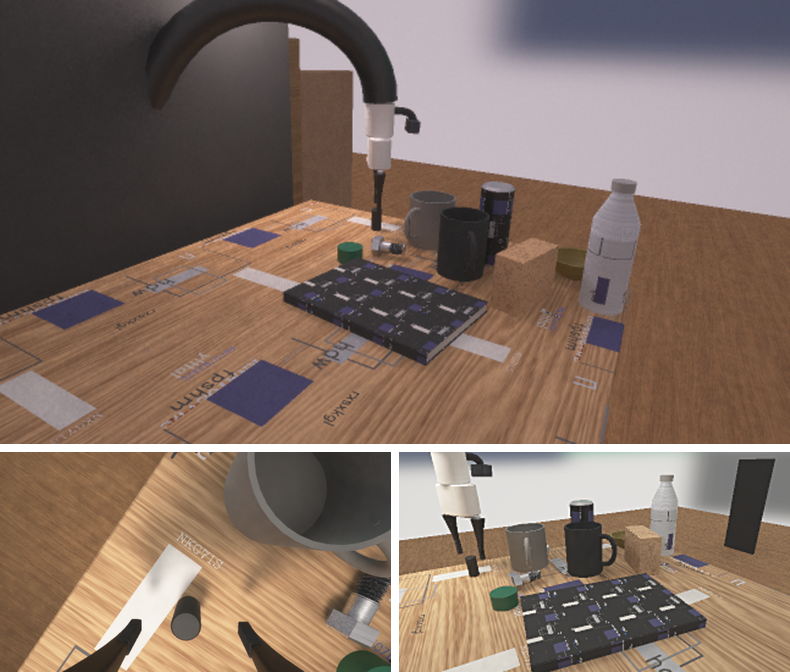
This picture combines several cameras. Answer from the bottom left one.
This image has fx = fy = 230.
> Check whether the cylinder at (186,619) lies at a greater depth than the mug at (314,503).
no
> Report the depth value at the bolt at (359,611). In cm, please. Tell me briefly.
The distance from the camera to the bolt at (359,611) is 17.0 cm.
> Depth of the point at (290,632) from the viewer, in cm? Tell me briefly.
The camera sees the point at (290,632) at a depth of 19.6 cm.
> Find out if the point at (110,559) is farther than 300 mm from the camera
no
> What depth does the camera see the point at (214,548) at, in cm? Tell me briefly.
The camera is separated from the point at (214,548) by 18.9 cm.
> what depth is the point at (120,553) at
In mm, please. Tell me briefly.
The point at (120,553) is at a depth of 190 mm.
